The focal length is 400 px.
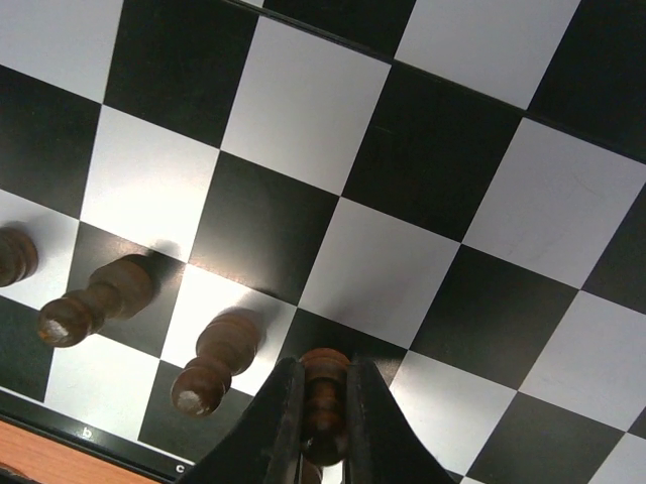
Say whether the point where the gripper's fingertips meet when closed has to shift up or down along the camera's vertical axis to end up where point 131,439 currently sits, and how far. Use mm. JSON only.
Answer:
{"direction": "down", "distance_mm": 28}

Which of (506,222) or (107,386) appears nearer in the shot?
(506,222)

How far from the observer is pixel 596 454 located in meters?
0.108

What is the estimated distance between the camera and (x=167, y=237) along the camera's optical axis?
0.104 m

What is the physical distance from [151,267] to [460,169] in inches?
3.29

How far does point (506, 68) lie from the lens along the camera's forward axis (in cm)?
8.6

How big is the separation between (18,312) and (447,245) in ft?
0.405

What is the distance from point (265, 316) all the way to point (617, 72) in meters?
0.099

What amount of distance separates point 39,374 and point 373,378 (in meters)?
0.106

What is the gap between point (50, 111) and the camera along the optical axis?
0.099m

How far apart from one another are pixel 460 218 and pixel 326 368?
0.157ft

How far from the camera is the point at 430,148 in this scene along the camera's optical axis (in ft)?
0.300

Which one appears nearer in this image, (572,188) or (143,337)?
(572,188)

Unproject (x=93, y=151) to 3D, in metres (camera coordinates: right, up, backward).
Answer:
(-0.059, 0.023, -0.100)

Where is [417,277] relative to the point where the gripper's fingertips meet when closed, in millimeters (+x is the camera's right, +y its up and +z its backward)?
(23, 25, -4)

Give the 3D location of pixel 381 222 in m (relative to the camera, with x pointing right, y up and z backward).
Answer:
(0.014, 0.005, -0.097)

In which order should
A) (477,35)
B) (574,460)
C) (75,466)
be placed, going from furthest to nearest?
(75,466)
(574,460)
(477,35)

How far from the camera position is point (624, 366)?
3.96 inches

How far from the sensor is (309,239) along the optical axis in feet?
0.329

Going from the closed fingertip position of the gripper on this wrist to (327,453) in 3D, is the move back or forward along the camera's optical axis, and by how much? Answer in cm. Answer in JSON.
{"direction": "back", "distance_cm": 1.7}

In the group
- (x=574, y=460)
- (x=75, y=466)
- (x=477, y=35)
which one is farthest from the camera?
(x=75, y=466)

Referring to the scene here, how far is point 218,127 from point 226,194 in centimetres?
1.6

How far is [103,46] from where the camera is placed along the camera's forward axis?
0.094m

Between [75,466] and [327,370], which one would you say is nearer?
[327,370]

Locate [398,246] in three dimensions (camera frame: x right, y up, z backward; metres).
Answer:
(0.018, -0.001, -0.098)

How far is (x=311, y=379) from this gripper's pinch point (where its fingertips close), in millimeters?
7

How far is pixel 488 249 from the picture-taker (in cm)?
9.6
